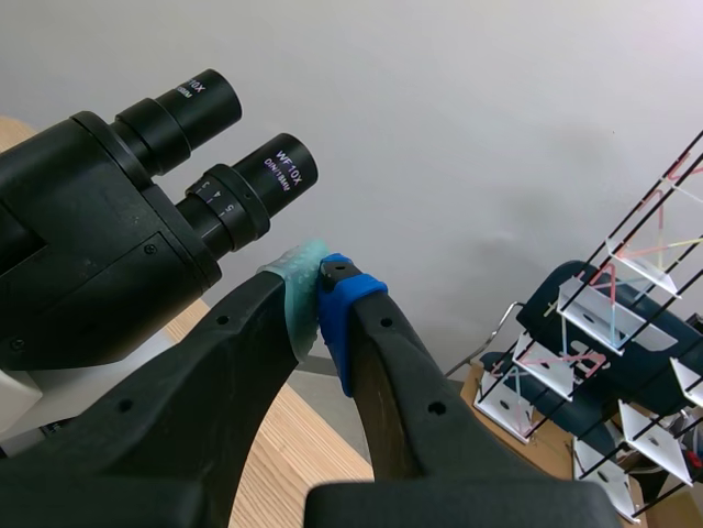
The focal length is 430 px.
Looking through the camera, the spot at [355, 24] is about 90.8 cm away.
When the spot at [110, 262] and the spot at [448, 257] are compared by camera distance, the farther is the spot at [448, 257].
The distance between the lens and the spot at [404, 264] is 132.1 cm.
